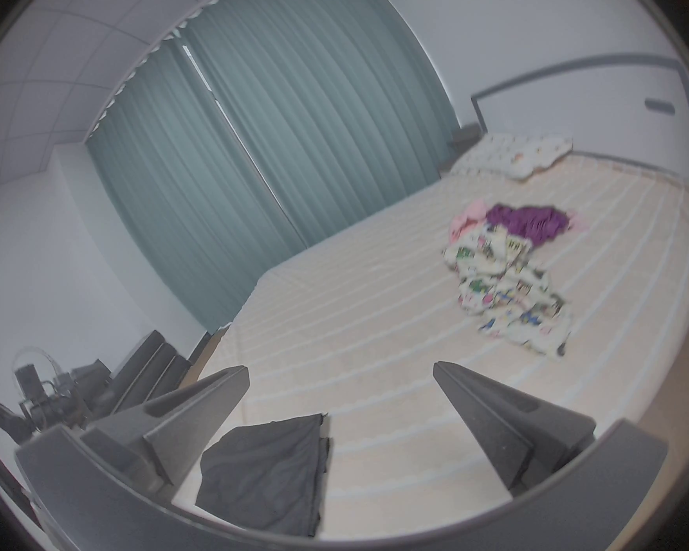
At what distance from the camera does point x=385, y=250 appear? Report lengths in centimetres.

81.9

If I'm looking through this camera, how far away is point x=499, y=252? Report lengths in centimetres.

34.5

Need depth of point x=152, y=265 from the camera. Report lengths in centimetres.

170.6

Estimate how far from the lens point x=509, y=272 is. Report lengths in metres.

0.328

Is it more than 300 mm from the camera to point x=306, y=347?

yep

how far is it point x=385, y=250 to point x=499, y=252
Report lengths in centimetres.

49.8

